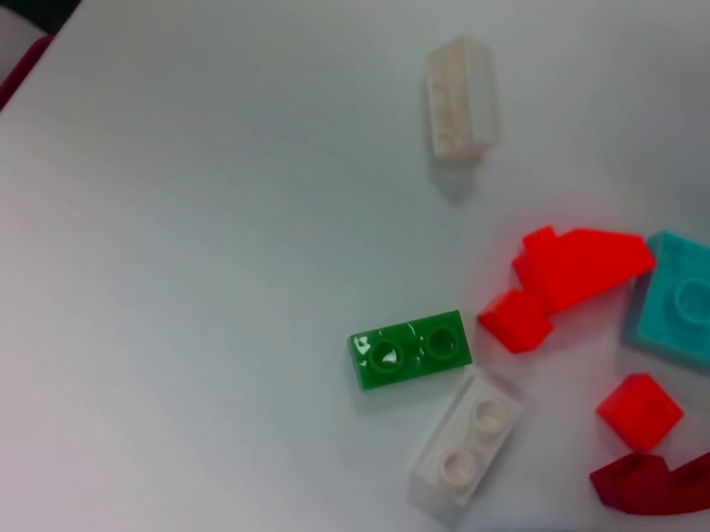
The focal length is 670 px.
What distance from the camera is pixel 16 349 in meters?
0.18

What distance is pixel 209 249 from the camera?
7.48 inches

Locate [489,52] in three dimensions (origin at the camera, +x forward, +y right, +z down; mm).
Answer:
(209, 40, -67)

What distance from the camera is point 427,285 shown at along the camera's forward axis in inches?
7.64

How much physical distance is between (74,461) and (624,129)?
18.4cm

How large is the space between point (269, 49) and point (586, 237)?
0.11 metres

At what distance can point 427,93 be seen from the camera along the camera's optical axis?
20.5 cm

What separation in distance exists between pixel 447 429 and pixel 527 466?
2.7cm

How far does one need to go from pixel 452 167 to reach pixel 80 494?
5.35 inches

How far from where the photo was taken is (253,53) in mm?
202

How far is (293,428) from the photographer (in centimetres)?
18.3

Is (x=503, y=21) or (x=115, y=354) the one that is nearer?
(x=115, y=354)

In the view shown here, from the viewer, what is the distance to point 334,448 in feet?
0.60

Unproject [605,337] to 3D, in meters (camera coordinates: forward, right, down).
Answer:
(0.196, 0.071, 0.020)

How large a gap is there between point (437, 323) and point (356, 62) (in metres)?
0.08

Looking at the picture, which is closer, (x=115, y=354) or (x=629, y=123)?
(x=115, y=354)

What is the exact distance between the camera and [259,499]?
17.9 cm

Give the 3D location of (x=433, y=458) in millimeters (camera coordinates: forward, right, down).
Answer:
(178, 19, 50)

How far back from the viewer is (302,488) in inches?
7.10

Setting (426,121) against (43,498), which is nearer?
(43,498)
